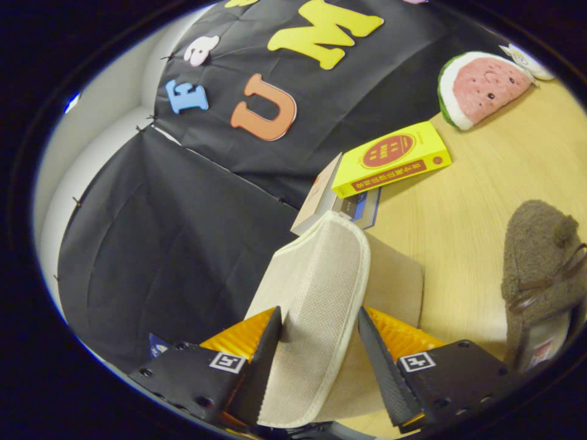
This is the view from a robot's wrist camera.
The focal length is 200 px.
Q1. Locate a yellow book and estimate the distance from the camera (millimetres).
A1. (389,159), 342 millimeters

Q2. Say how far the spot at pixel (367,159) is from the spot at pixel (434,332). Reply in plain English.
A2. About 405 millimeters apart.

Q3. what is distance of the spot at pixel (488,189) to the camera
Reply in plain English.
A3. Its depth is about 163 millimeters.

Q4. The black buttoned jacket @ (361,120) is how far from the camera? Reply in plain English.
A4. I don't see any black buttoned jacket in this image.

